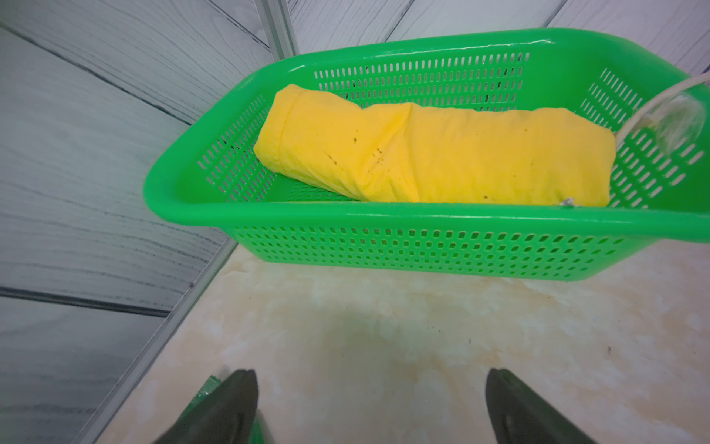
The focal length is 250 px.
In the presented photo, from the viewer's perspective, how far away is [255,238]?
0.19m

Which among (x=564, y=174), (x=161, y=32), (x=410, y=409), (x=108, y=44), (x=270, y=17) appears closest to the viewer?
(x=410, y=409)

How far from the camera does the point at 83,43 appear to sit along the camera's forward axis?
194 millimetres

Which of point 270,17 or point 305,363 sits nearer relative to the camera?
point 305,363

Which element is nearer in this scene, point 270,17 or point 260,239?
point 260,239

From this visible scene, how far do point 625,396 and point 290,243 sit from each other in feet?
0.74

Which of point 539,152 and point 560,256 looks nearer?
point 560,256

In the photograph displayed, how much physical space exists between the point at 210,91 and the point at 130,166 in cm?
12.2

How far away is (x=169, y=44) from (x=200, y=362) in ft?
0.93

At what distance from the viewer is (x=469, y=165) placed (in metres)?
0.19

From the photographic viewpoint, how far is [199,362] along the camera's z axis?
186 millimetres

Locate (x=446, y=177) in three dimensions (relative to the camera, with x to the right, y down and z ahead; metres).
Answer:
(0.069, -0.037, 0.195)

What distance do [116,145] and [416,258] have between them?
267 millimetres

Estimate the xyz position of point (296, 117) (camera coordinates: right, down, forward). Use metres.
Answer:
(-0.059, -0.098, 0.237)

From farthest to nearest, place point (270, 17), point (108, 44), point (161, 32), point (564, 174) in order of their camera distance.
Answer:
point (270, 17)
point (161, 32)
point (108, 44)
point (564, 174)

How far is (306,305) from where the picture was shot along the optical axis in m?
0.20

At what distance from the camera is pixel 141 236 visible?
0.23 metres

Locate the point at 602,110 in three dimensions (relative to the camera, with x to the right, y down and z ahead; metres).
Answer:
(0.222, -0.100, 0.225)

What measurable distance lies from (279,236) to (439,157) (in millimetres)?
138

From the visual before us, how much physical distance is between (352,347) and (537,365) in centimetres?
12.0

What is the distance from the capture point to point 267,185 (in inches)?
11.28

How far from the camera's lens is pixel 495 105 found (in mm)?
305

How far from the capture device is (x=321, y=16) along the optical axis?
1.225ft
